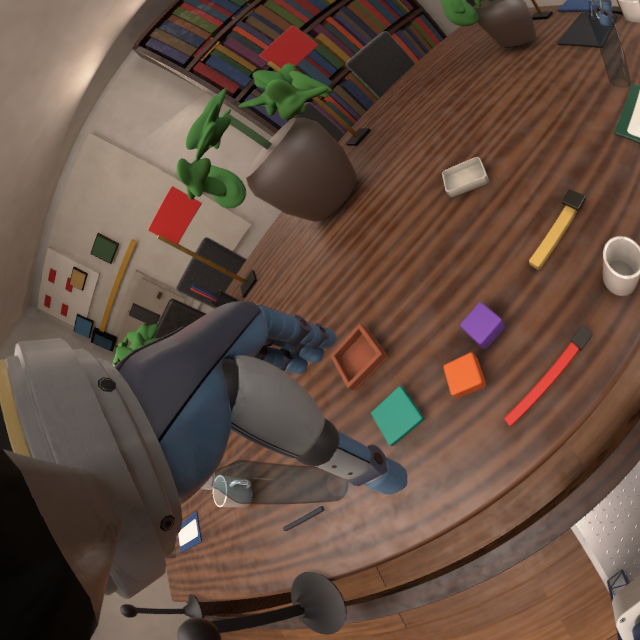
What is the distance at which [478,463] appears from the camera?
0.992ft

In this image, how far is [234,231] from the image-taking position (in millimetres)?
3438

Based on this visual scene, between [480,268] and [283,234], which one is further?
[283,234]

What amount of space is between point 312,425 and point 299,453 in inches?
0.43

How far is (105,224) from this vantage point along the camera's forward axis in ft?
8.837

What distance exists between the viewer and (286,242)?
1.063 meters

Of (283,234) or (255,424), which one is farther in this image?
(283,234)

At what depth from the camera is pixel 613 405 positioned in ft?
1.786

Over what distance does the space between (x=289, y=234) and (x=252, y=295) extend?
0.951 ft

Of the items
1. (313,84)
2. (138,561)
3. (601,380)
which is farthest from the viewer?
(313,84)

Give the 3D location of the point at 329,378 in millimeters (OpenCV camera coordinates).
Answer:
(21, 127, 592)

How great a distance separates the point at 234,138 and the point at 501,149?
3.369 metres

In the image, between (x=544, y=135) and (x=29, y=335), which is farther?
(x=29, y=335)

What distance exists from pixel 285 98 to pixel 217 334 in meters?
0.693

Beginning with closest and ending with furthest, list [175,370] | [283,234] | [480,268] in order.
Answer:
[175,370]
[480,268]
[283,234]

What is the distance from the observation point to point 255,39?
1.811m

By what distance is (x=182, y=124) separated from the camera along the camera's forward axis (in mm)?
2483

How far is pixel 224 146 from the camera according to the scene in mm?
2842

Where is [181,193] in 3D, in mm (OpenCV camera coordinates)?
(-511, -467, 860)

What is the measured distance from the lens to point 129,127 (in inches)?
87.64

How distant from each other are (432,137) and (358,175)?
0.296m

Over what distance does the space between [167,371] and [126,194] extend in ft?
12.557

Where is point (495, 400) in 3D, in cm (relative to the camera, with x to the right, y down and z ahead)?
(24.6, 11.3, 32.3)
